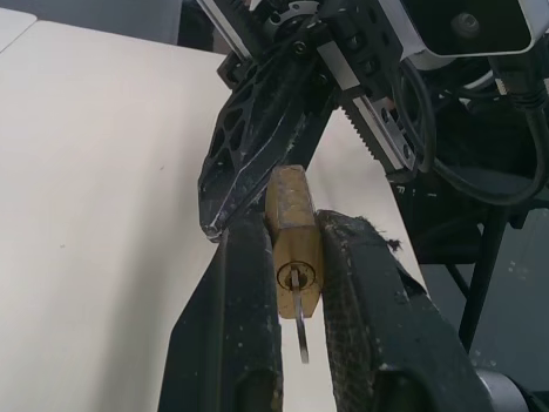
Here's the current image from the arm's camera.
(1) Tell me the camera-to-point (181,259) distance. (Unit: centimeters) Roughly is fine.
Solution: around 30 centimetres
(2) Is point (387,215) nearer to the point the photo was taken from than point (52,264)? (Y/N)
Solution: N
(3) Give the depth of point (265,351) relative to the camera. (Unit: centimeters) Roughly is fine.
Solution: around 6 centimetres
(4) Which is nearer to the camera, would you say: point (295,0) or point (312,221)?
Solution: point (312,221)
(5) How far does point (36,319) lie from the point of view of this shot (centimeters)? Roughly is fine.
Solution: around 24 centimetres
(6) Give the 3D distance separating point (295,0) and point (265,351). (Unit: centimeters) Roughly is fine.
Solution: around 13 centimetres
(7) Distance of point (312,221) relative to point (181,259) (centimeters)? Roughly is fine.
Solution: around 21 centimetres
